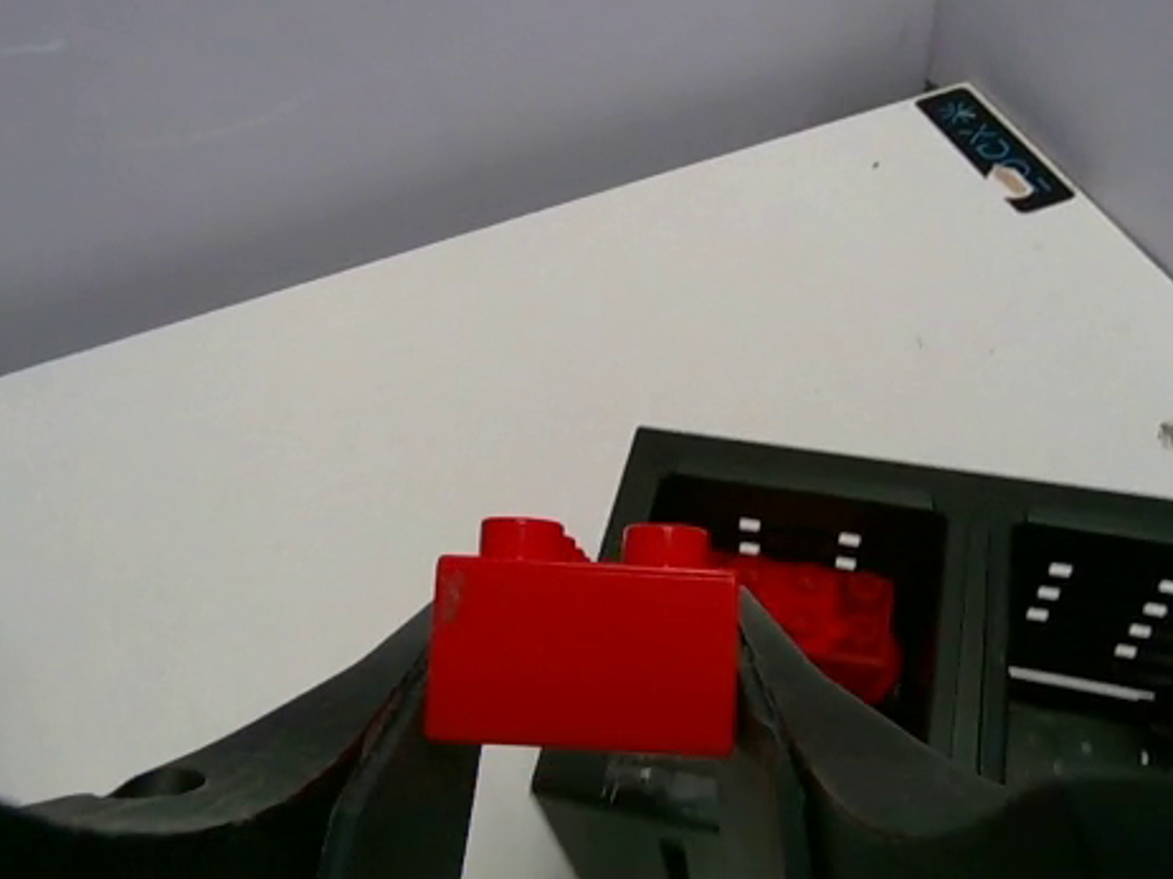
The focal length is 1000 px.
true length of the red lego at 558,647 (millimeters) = 32
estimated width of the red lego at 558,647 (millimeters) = 19
